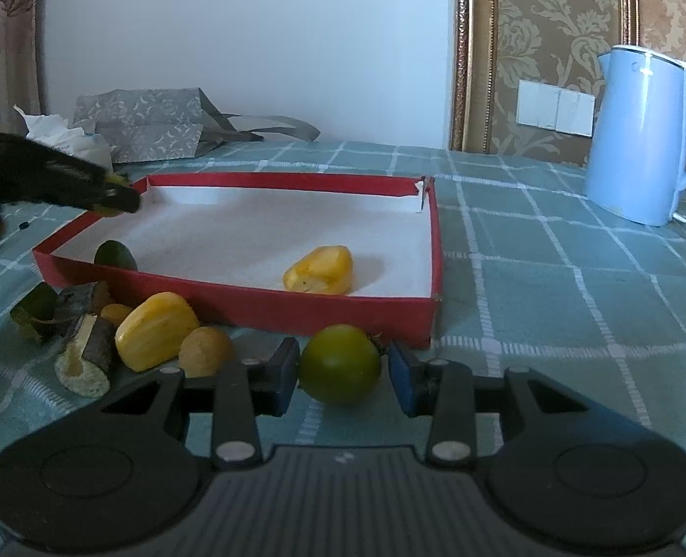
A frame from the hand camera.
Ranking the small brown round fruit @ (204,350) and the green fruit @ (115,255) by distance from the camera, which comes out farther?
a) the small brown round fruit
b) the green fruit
b)

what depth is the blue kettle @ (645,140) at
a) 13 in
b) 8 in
a)

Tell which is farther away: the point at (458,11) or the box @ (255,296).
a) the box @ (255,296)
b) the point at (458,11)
b)

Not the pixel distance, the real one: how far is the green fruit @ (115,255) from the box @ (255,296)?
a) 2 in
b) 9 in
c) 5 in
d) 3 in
c)

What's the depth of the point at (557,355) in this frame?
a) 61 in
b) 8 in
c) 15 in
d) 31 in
b)

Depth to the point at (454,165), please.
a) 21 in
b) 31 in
a)

